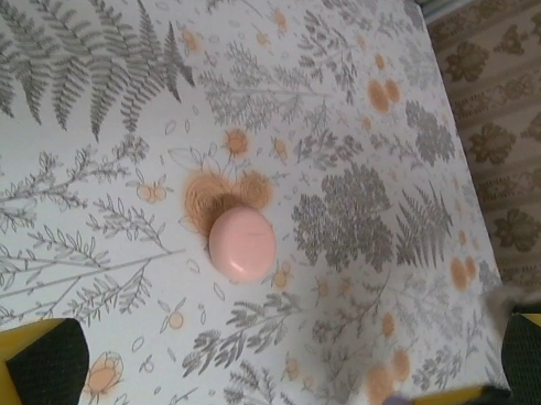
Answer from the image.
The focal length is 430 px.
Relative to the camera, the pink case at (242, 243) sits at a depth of 277mm.
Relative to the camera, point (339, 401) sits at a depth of 333mm.
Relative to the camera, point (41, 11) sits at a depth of 239mm.
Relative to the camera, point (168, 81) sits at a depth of 289mm.
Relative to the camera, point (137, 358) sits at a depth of 236mm.
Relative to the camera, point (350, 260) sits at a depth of 382mm.
